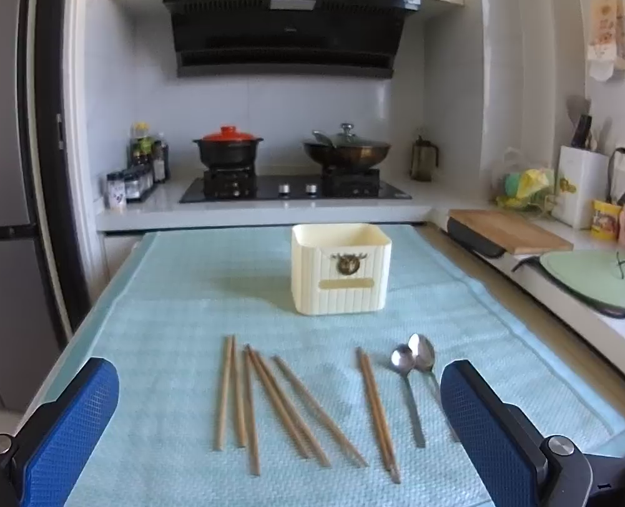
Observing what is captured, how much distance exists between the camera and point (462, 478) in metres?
0.284

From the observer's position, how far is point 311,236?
575 mm

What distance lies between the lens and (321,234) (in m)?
0.581

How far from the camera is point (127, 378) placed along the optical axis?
0.396m
